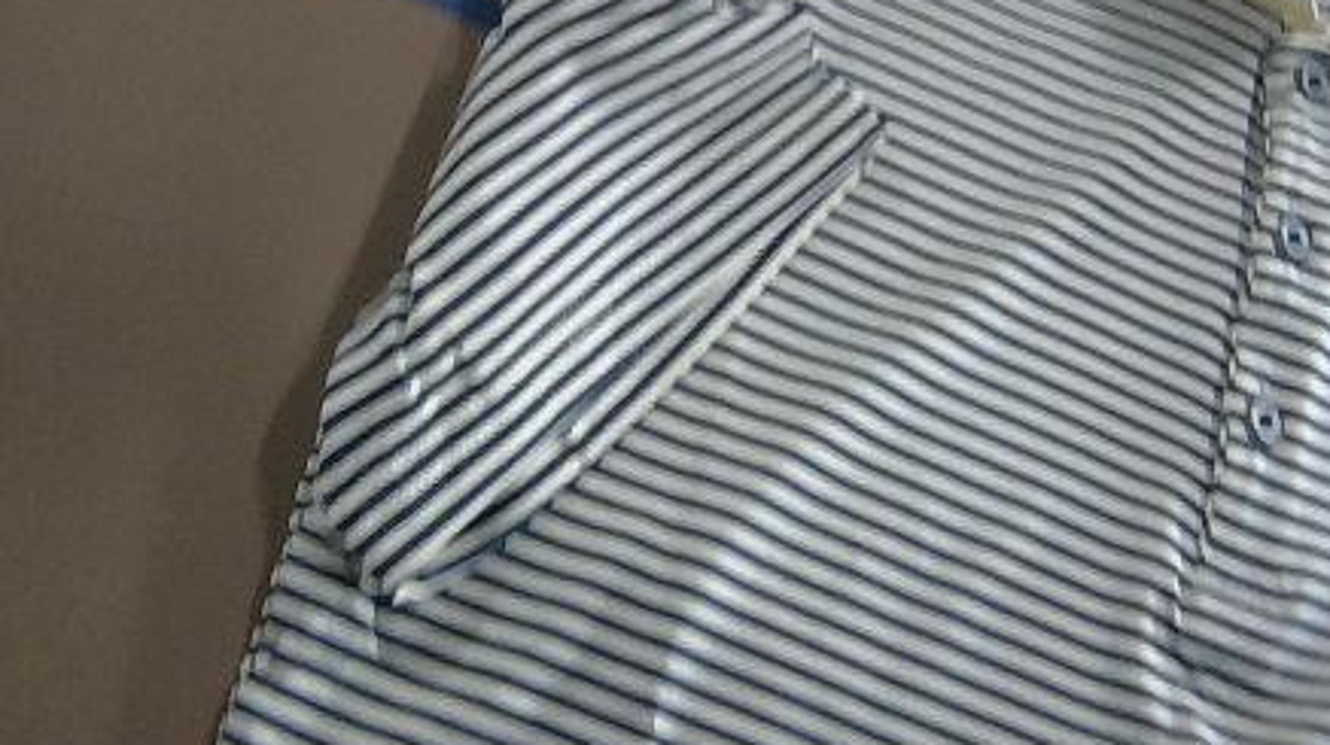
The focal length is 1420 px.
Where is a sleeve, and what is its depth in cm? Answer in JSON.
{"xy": [652, 141], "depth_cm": 35.1}
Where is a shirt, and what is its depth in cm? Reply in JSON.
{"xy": [945, 475], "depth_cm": 34.8}
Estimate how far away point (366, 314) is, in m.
0.326
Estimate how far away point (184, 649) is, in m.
0.298
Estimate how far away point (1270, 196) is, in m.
0.394
